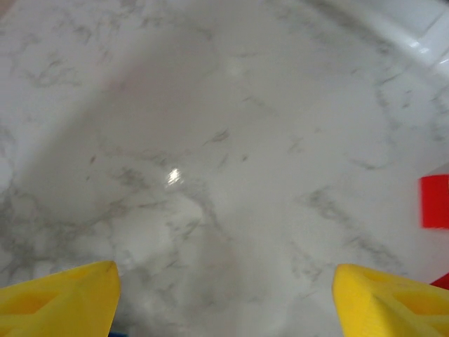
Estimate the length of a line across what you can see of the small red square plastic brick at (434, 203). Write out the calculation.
Real size ≈ 3.1 cm
Edge pixels: (434, 175), (434, 227)
Apparent size = 227 - 175 = 52 px
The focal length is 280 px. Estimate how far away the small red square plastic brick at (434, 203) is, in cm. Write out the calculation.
Distance from the camera = focal length · real size / apparent size = 280 · 3.1 / 52 = 16.7 cm
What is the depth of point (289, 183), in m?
0.196
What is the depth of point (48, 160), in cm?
25.4
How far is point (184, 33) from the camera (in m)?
0.245
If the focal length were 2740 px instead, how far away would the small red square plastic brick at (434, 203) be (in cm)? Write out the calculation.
Distance from the camera = focal length · real size / apparent size = 2740 · 3.1 / 52 = 163.3 cm
